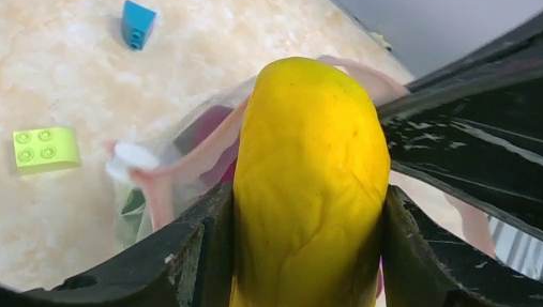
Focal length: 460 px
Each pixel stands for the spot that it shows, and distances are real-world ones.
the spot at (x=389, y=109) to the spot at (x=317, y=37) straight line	46.6 cm
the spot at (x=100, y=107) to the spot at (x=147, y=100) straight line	4.5 cm
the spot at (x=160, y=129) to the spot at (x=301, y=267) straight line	36.7 cm
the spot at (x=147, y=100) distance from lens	47.0 cm
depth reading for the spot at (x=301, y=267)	11.8 cm
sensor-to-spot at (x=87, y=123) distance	43.8 cm
